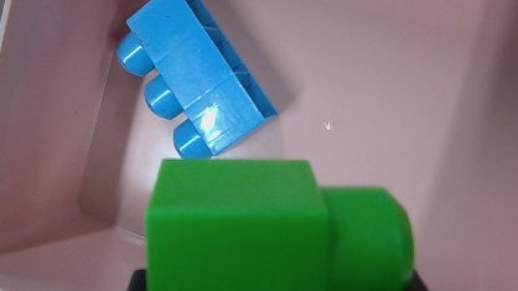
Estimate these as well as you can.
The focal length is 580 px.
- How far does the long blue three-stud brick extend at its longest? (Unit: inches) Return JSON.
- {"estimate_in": 3.7}
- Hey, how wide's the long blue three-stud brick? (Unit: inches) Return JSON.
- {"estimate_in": 2.3}
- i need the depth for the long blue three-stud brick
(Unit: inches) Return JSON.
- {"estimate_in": 12.6}
